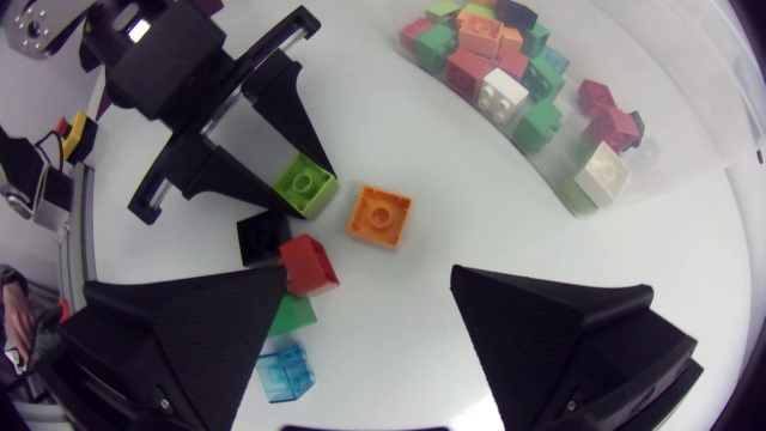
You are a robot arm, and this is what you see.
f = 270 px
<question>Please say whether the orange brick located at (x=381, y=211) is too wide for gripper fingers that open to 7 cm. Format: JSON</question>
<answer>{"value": false}</answer>
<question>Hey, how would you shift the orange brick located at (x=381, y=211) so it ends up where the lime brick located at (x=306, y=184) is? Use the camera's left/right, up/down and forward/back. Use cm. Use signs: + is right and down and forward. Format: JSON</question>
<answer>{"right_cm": -5.0, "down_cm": -1.7, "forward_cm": 1.8}</answer>
